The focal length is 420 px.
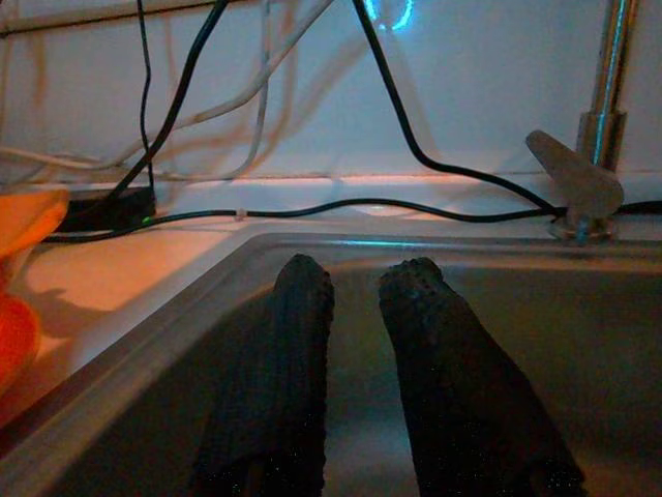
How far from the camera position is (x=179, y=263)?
0.32m

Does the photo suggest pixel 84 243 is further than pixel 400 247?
Yes

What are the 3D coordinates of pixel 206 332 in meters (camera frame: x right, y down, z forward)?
(-0.067, 0.051, 0.233)

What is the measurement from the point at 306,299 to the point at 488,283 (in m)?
0.22

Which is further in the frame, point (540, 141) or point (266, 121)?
point (266, 121)

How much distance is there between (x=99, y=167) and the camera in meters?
0.44

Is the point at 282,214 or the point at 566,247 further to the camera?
the point at 282,214

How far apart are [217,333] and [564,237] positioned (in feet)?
0.80

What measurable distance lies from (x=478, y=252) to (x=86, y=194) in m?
0.38

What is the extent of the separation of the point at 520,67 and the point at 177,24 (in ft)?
0.97

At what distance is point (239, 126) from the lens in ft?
1.31

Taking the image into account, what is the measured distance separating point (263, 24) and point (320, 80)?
65mm

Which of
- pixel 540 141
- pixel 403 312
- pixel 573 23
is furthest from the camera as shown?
pixel 573 23

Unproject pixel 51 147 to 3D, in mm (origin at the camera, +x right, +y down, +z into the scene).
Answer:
(-306, -106, 460)

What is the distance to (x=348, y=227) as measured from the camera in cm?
34.8

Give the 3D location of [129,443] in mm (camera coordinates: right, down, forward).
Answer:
(-85, 87, 179)

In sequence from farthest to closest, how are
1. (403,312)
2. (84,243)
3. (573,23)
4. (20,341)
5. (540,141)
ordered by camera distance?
(84,243)
(573,23)
(540,141)
(20,341)
(403,312)

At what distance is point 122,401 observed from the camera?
0.593 ft

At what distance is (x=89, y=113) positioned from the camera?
43.1cm

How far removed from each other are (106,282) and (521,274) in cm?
28.4

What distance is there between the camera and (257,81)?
0.32 m

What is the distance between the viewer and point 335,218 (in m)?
0.37

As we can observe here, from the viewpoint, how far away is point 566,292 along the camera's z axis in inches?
10.19
